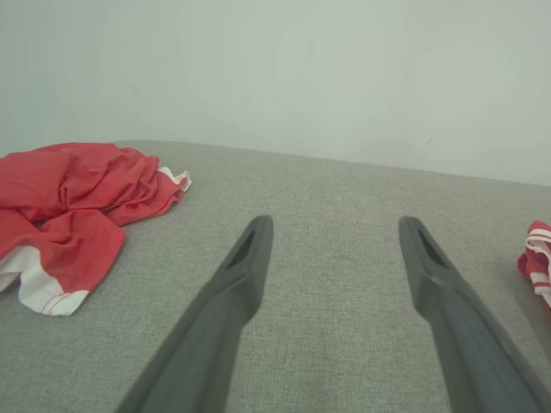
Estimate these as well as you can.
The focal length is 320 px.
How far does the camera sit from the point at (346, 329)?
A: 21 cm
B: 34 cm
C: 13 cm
A: 21 cm
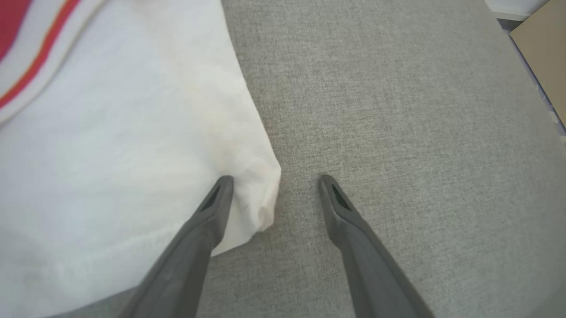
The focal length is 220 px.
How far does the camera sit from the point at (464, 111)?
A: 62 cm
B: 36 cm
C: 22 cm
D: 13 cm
D: 13 cm
